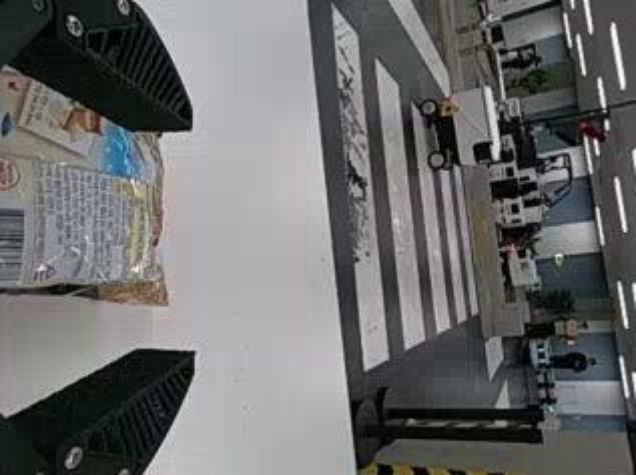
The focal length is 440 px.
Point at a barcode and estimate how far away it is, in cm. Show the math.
Location: (7, 219)
Endpoints: (7, 209), (7, 281)
Span in pixels = 281 − 209 = 72 px
Actual span ≈ 3.2 cm
Depth = focal length × actual span ÷ span in pixels = 440 × 3.2 ÷ 72 = 19.6 cm
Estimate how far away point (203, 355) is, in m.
0.372
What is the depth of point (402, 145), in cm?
376.3
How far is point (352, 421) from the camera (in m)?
2.240
